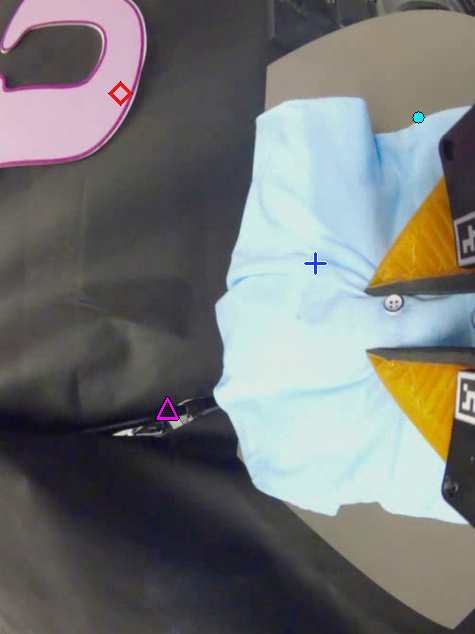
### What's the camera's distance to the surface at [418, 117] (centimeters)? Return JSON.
{"value_cm": 10}

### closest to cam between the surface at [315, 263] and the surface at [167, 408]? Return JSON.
{"value": "surface at [315, 263]"}

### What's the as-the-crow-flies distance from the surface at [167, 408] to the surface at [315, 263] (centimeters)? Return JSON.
{"value_cm": 34}

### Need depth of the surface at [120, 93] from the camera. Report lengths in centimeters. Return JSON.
{"value_cm": 29}

